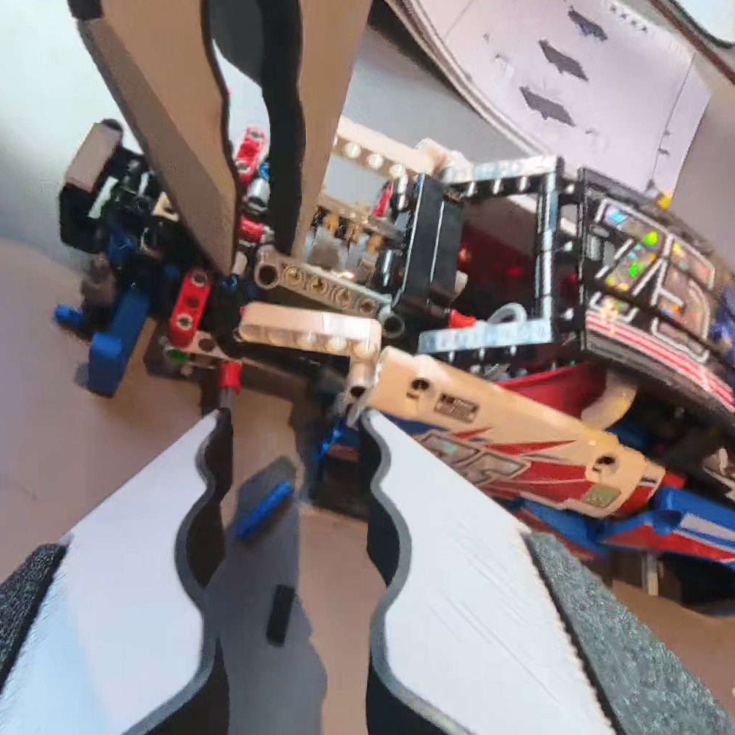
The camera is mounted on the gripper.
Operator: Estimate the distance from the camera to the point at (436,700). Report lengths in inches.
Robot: Roughly 2.5in
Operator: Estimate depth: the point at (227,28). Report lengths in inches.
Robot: Roughly 7.2in
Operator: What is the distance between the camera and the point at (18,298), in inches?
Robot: Roughly 6.9in
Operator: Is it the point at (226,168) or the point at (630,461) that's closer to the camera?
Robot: The point at (226,168)
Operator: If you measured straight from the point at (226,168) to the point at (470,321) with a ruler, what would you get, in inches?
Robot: Roughly 3.0in
